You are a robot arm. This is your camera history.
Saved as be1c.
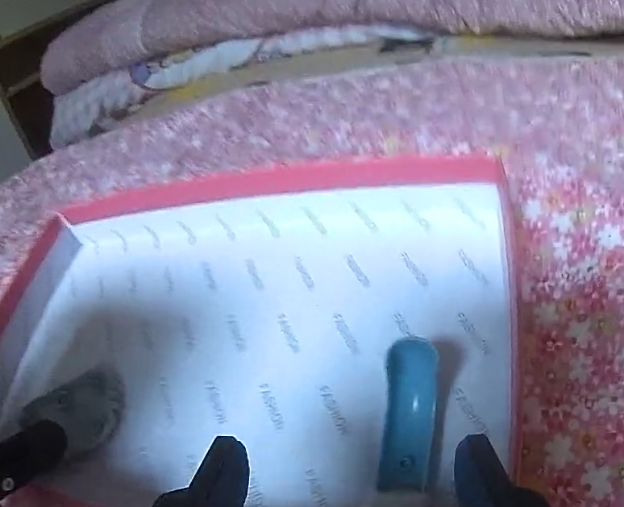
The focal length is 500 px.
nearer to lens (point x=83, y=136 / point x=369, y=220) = Point x=369, y=220.
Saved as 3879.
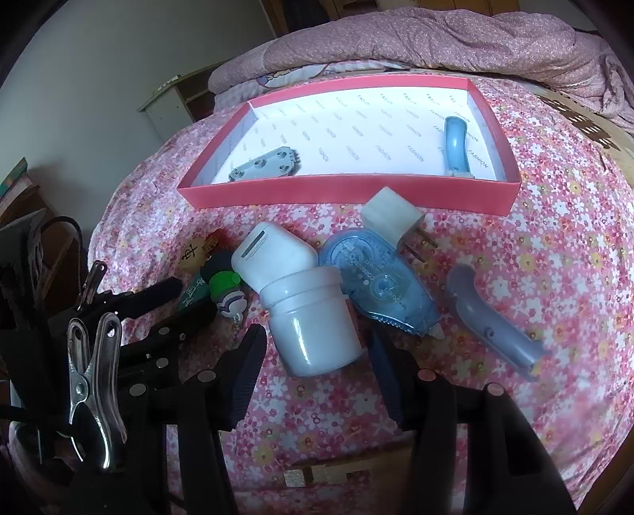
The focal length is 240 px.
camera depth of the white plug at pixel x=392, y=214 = 125 mm.
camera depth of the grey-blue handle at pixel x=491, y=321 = 94 mm.
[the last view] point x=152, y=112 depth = 1055 mm.
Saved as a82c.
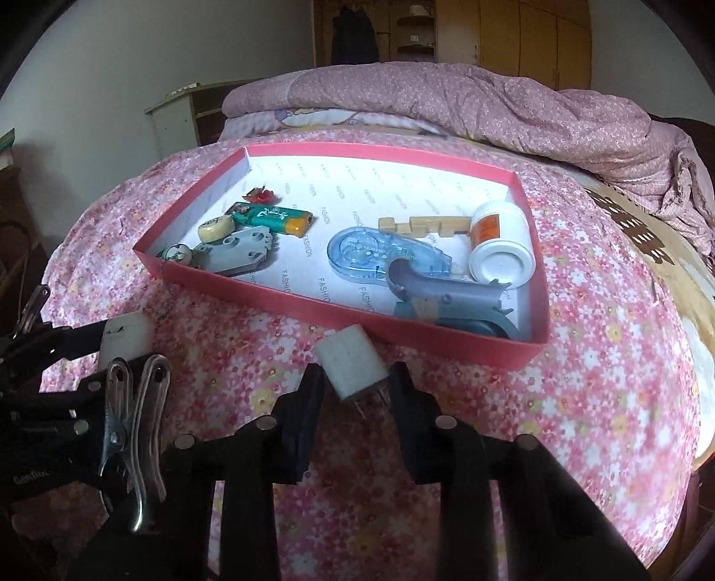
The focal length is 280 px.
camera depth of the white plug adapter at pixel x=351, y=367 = 114 mm.
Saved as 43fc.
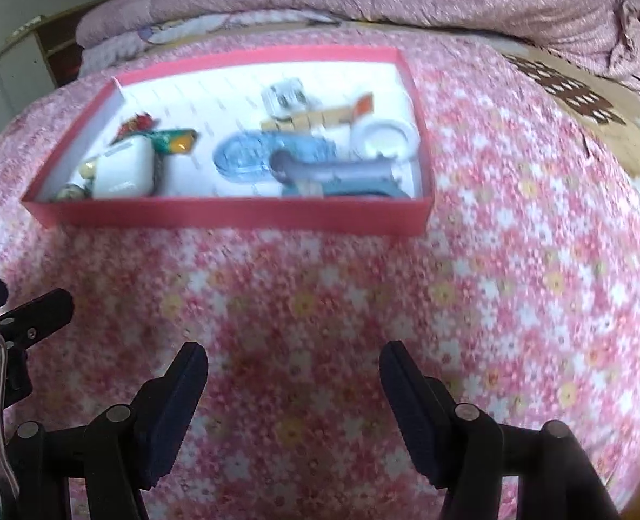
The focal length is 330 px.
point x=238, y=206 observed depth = 159 mm.
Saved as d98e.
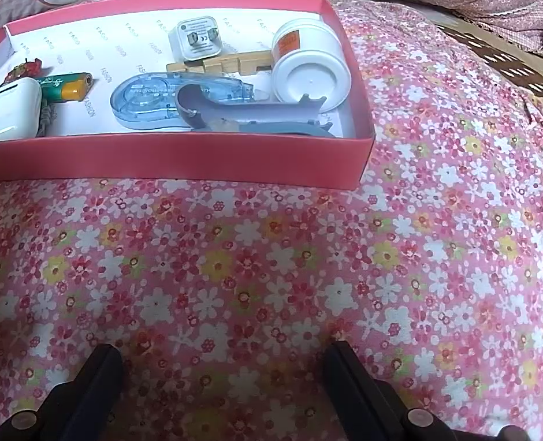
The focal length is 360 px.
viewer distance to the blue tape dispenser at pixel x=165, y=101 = 173 mm.
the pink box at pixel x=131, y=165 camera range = 146 mm.
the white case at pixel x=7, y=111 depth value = 142 mm.
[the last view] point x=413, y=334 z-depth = 123 mm.
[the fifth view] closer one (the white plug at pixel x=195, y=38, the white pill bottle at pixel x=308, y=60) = The white pill bottle.
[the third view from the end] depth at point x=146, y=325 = 124 mm.
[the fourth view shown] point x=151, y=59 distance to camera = 442 mm.
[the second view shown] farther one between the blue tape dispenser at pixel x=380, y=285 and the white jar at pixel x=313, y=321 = The blue tape dispenser.
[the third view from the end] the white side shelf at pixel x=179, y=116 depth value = 950 mm.
